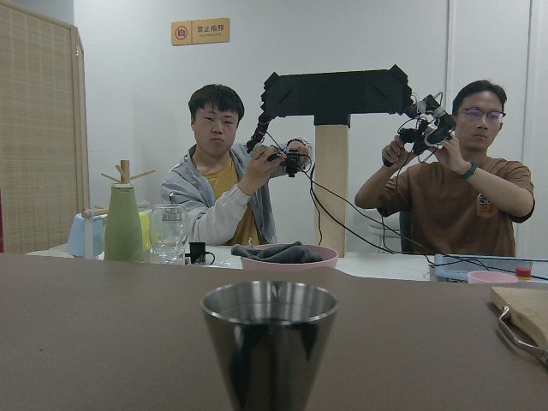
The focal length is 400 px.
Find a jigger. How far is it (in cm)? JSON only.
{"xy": [269, 327], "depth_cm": 12.1}
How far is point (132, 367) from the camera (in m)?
0.32
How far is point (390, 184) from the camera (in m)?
1.64
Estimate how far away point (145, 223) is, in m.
0.92
